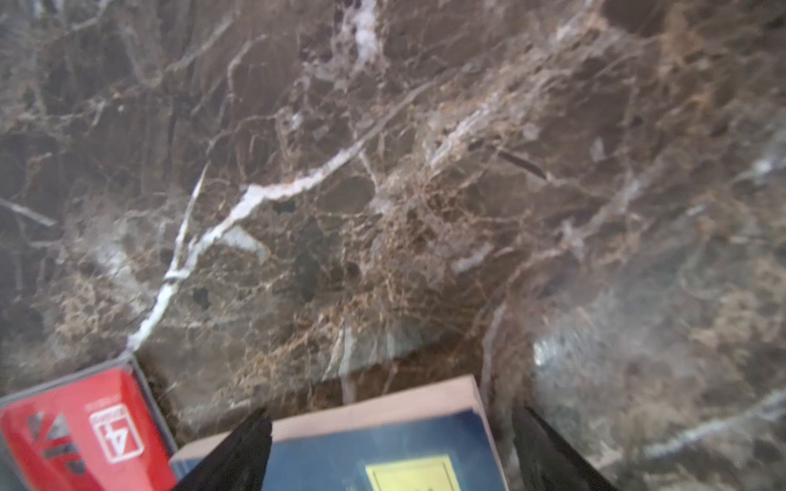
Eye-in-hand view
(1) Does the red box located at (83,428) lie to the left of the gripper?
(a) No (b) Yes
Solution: b
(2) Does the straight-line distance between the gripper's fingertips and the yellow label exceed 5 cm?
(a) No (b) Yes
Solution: a
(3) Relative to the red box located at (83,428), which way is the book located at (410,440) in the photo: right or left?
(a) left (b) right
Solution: b
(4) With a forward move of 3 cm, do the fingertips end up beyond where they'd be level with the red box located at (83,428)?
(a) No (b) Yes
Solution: b
